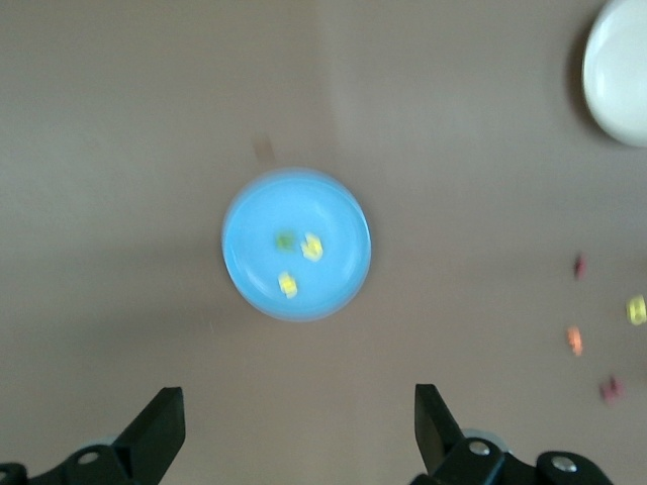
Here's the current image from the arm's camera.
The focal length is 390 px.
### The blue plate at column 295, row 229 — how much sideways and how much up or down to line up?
Just 3.3 centimetres left and 5.2 centimetres up.

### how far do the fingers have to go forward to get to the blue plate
About 38.7 centimetres.

